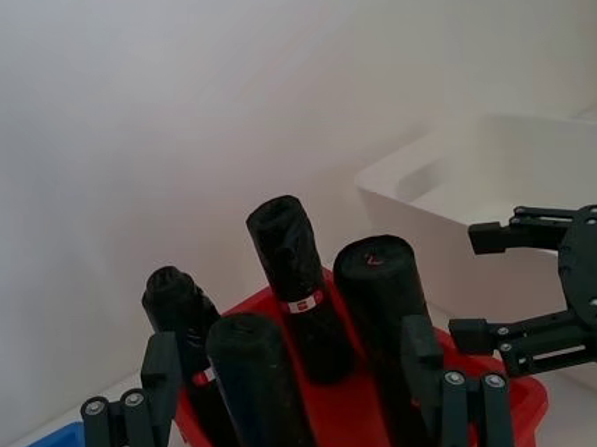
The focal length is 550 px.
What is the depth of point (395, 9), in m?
0.615
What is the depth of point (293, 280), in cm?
40.3
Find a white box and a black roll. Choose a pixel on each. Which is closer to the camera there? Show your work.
White box: at (465, 176), depth ≈ 60.7 cm
Black roll: at (244, 344), depth ≈ 27.4 cm
Compare the depths: 27.4 < 60.7
Answer: black roll
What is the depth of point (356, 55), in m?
0.601
